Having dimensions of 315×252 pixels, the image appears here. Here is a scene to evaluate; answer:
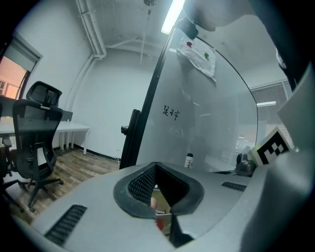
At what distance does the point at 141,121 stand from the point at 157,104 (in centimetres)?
6.2

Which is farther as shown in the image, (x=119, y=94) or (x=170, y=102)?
(x=119, y=94)

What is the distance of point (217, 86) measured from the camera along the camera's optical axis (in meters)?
0.24

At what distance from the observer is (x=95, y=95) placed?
1.61 metres

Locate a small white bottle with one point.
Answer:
[189,161]

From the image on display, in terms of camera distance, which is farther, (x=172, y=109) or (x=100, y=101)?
(x=100, y=101)

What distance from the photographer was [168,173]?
0.08 metres

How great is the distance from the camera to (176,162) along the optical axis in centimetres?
20.3

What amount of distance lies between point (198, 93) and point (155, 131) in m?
0.19

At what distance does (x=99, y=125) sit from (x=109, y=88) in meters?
1.04

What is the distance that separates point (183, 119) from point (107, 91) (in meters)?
2.24

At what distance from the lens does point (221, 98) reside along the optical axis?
0.24m

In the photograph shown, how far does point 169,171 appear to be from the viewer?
7.5 cm

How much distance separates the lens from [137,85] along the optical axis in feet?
6.24

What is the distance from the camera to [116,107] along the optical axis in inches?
70.14

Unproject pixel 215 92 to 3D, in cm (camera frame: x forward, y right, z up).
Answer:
(23.7, 24.3, 13.4)

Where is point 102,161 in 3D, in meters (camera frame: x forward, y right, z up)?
(1.517, -1.342, -0.887)

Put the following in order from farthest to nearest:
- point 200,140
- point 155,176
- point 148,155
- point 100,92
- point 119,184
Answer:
point 100,92
point 200,140
point 148,155
point 155,176
point 119,184
